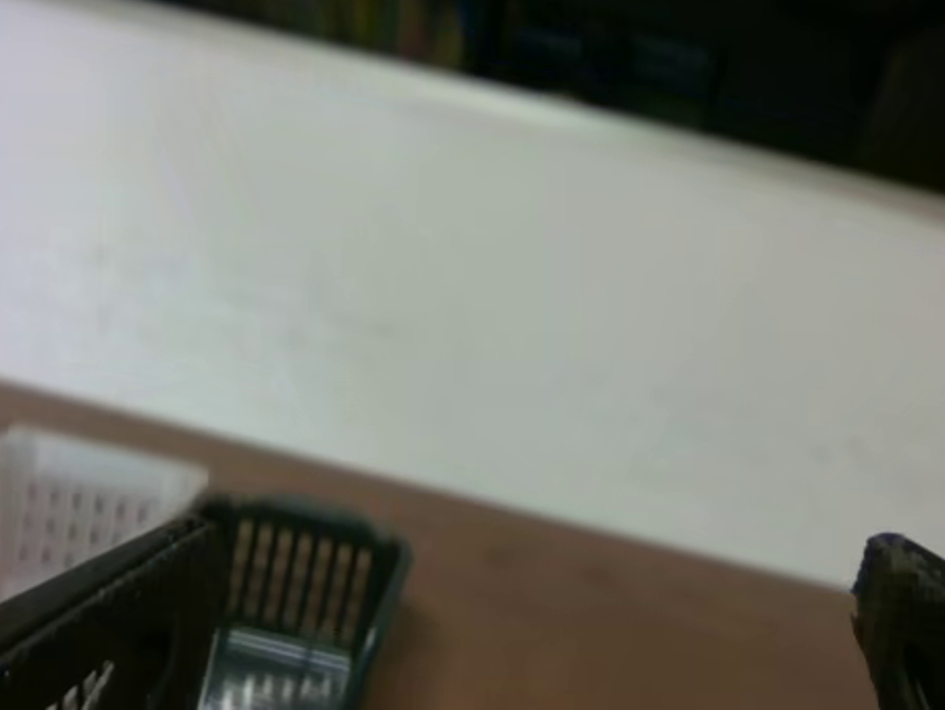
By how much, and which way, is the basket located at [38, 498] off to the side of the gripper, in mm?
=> 289 left
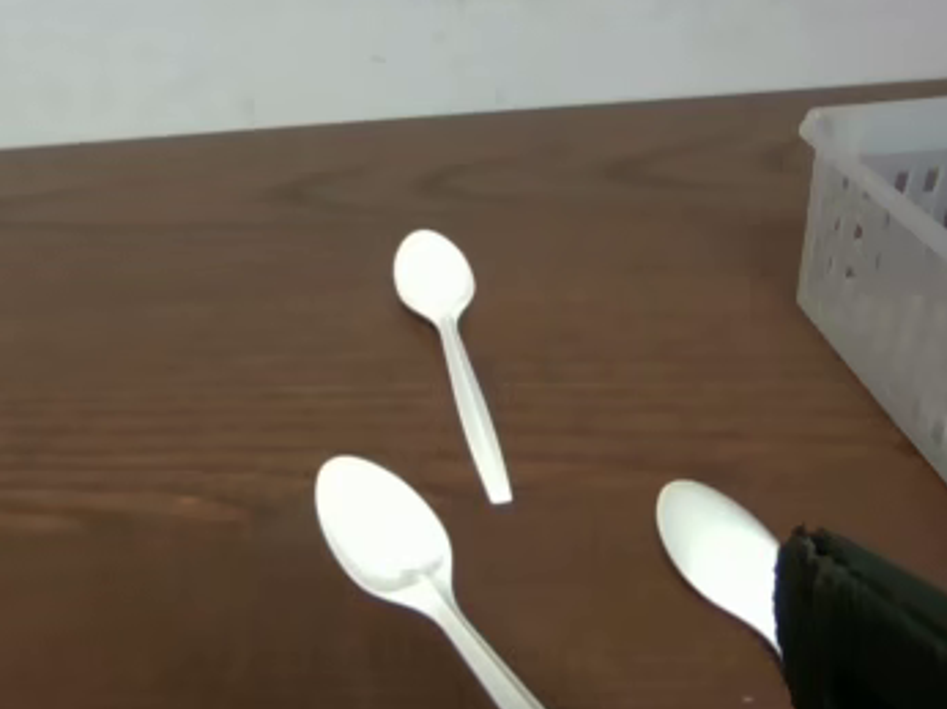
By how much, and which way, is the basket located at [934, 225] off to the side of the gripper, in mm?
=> 195 right
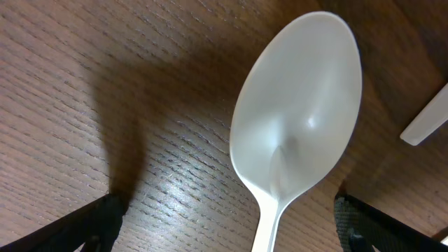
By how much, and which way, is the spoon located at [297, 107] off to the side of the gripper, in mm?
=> 25 right
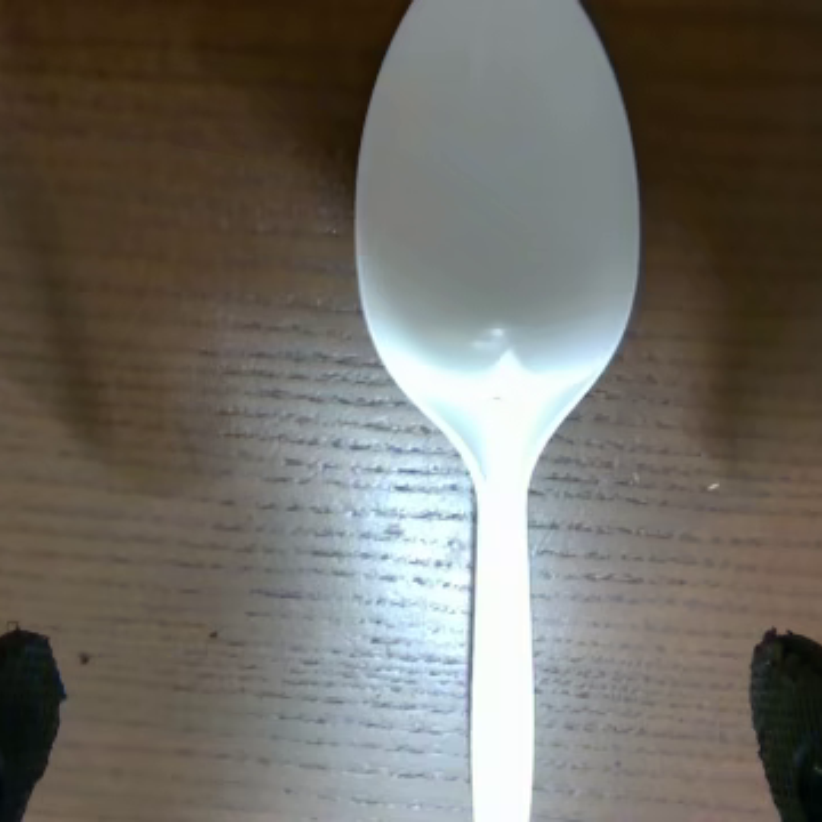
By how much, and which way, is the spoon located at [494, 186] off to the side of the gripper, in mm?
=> 13 right
